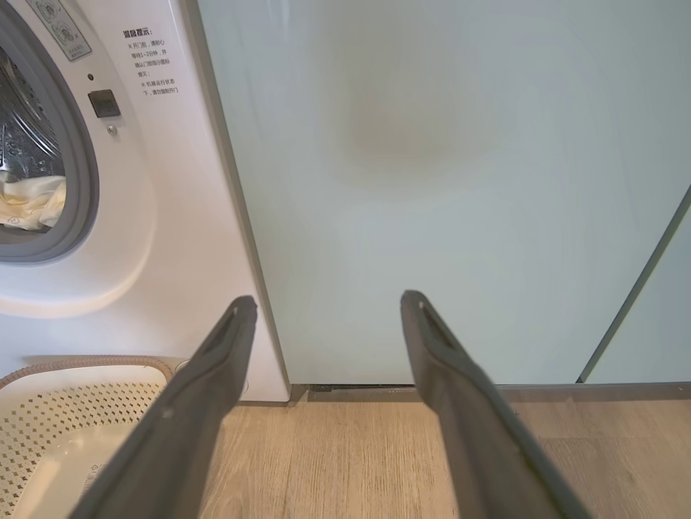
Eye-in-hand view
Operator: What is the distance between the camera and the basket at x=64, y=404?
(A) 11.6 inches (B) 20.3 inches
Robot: (B) 20.3 inches
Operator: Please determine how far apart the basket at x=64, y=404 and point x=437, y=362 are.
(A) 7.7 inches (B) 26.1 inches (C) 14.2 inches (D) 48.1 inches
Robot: (B) 26.1 inches
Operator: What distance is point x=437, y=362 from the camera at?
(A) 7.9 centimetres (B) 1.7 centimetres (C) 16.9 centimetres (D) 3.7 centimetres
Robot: (A) 7.9 centimetres
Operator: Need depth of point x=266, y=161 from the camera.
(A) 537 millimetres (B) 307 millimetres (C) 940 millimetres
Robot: (B) 307 millimetres
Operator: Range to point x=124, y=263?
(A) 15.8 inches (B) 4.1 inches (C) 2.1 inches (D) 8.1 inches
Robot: (A) 15.8 inches
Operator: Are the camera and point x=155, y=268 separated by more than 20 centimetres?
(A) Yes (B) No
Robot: (A) Yes
